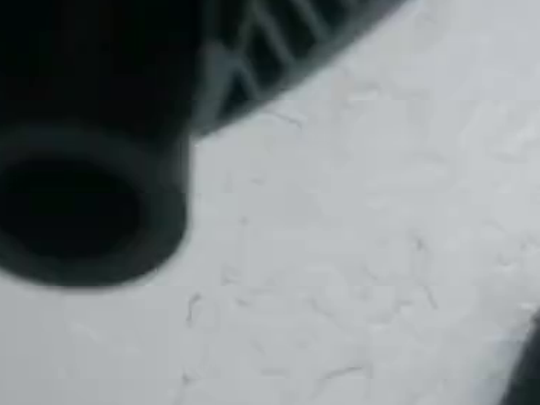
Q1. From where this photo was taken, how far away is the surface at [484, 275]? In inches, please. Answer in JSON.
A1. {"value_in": 9.4}

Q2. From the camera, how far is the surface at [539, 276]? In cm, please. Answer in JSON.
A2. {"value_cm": 23.4}

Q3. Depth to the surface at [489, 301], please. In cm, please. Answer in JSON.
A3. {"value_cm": 23.8}

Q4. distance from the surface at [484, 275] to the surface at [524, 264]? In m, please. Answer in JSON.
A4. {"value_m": 0.014}

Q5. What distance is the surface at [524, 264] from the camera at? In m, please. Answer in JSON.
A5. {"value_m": 0.236}

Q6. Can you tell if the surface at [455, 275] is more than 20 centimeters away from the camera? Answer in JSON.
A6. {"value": true}

